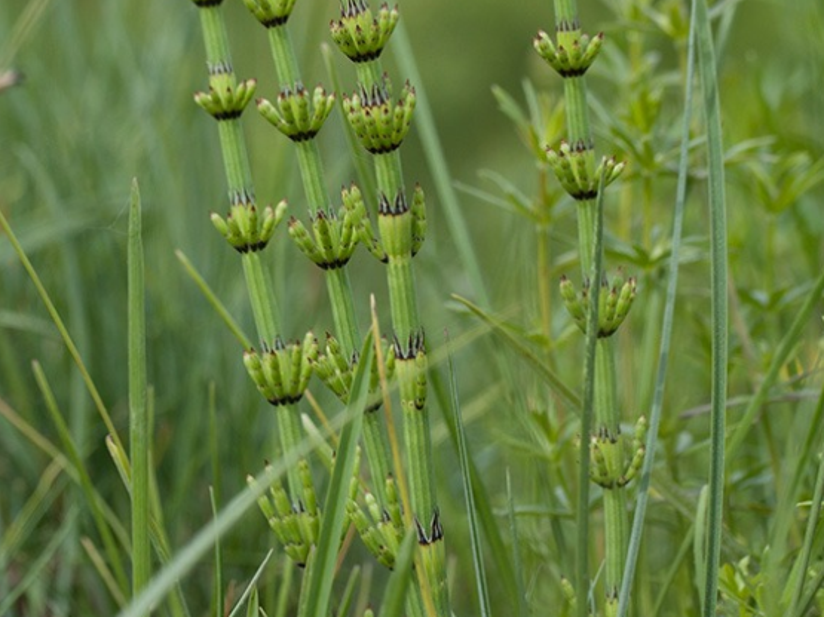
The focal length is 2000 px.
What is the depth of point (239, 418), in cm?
77.5
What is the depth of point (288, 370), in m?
0.46
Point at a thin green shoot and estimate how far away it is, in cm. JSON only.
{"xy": [406, 54], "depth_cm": 60.5}
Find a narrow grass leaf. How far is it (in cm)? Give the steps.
Pixel: (137, 399)
Edges: (134, 180), (140, 589)
Apparent size = √((140 − 134)² + (589 − 180)²) = 409 px
Physical size ≈ 9.0 cm
Depth = focal length × physical size ÷ apparent size = 2000 × 9.0 ÷ 409 = 44.0 cm
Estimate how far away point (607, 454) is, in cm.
46.6
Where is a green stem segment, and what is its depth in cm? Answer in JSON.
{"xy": [272, 17], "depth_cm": 45.1}
